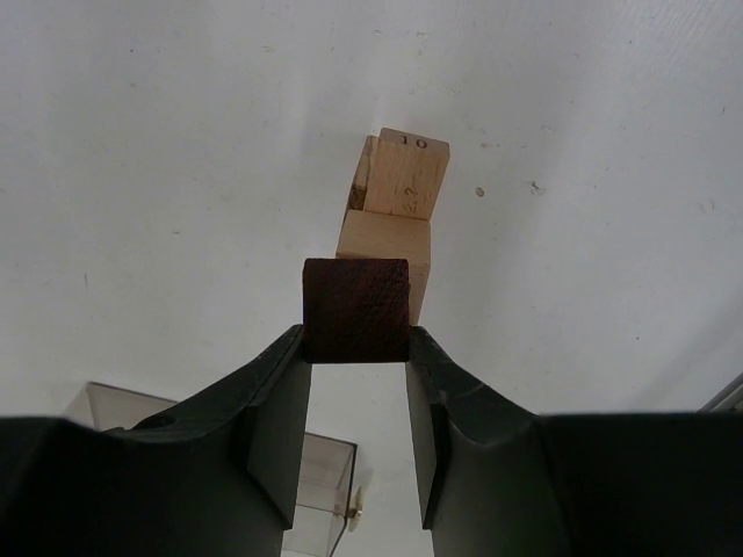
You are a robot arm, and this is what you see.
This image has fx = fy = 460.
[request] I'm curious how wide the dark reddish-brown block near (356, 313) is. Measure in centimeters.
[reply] 2.9 cm
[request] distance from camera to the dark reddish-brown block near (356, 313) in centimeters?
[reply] 12.4 cm
